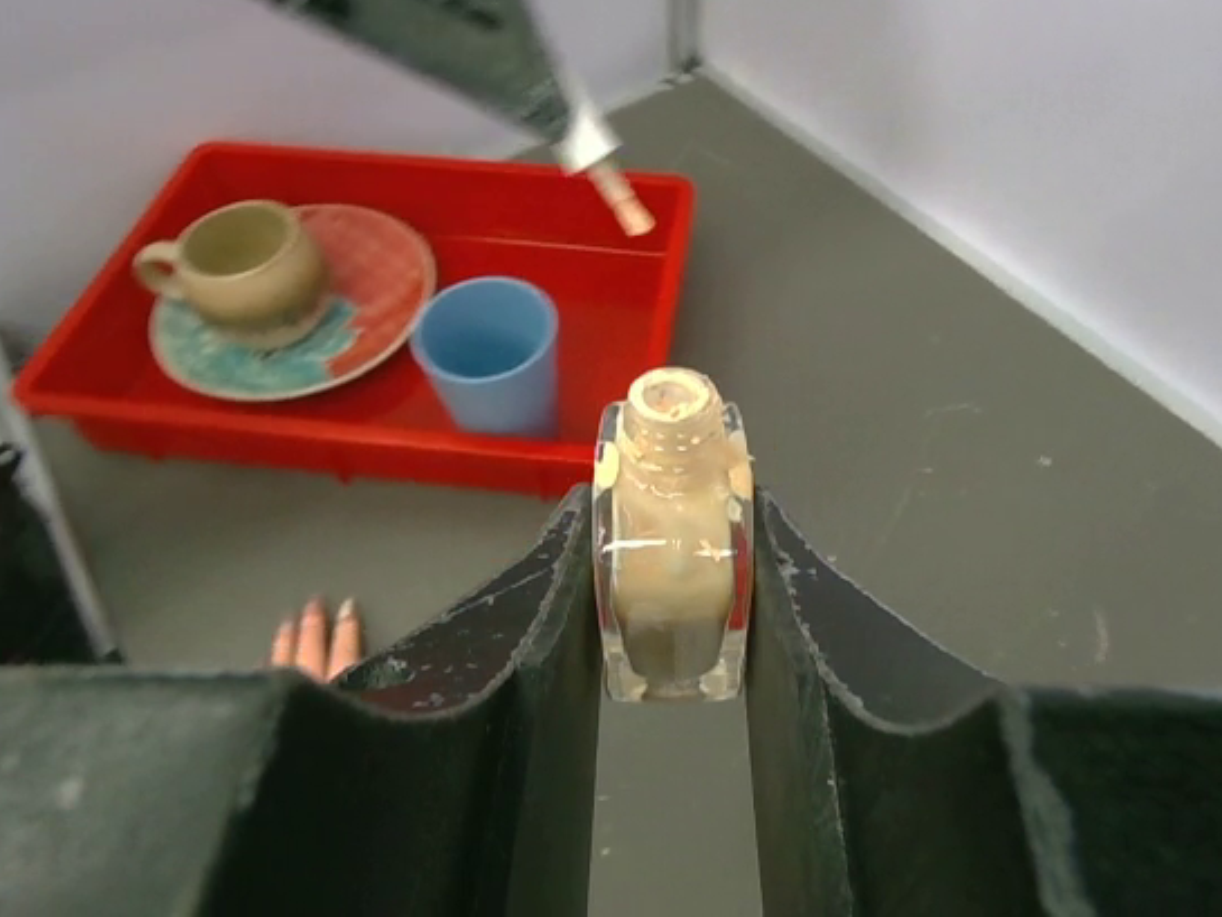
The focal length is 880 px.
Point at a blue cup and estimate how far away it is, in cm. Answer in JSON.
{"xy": [485, 335], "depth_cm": 59.8}
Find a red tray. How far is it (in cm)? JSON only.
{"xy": [534, 223], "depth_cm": 77.3}
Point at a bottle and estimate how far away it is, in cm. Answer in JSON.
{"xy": [673, 467], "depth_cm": 11.3}
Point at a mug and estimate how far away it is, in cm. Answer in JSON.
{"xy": [245, 265], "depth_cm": 67.2}
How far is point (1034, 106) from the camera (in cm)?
69.9
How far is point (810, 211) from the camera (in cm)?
83.5
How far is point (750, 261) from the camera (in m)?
0.79
